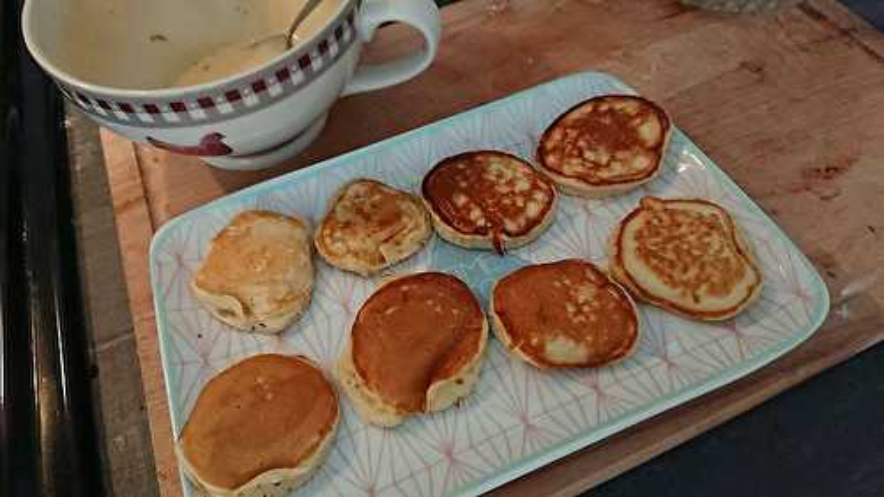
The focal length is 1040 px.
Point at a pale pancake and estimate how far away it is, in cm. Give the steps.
Location: (685, 259)
Edges: (617, 229), (759, 290)
Span in pixels = √((759 − 617)² + (290 − 229)²) = 155 px
Real span ≈ 7.2 cm
Distance = focal length × real span / span in pixels = 1040 × 7.2 / 155 = 48.3 cm
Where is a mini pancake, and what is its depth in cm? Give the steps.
Location: (414, 347)
Edges: (359, 412), (467, 287)
Span in pixels = √((467 − 359)² + (412 − 287)²) = 165 px
Real span ≈ 7.3 cm
Distance = focal length × real span / span in pixels = 1040 × 7.3 / 165 = 46.0 cm
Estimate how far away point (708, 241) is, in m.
0.487
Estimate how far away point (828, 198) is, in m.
0.526
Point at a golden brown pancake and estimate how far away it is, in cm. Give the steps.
Location: (259, 421)
Edges: (184, 462), (329, 382)
Span in pixels = √((329 − 184)² + (462 − 382)²) = 166 px
Real span ≈ 7.0 cm
Distance = focal length × real span / span in pixels = 1040 × 7.0 / 166 = 43.9 cm
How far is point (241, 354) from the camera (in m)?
0.473
